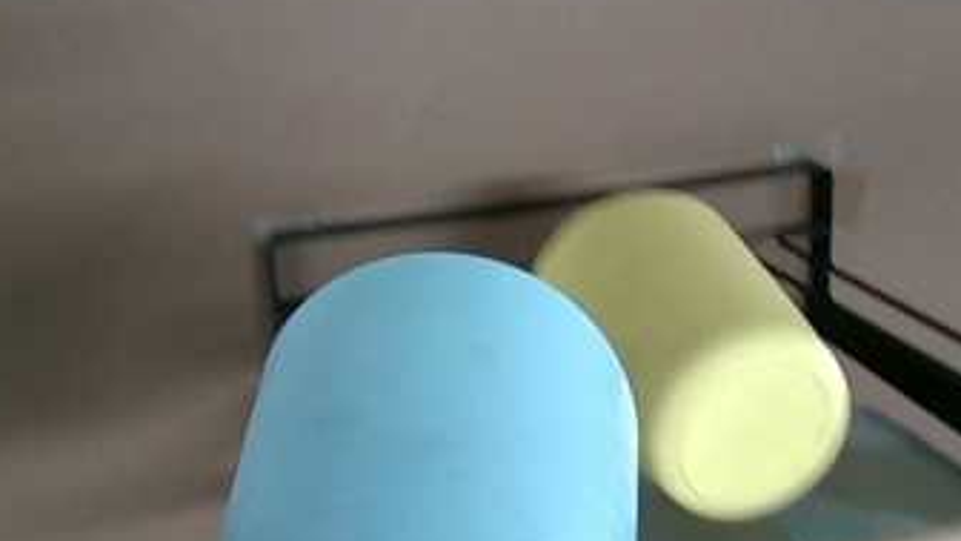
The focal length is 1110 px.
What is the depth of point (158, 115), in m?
0.38
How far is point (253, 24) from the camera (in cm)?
37.8
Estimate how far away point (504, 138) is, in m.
0.42
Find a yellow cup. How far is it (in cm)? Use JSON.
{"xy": [739, 384], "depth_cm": 28.6}
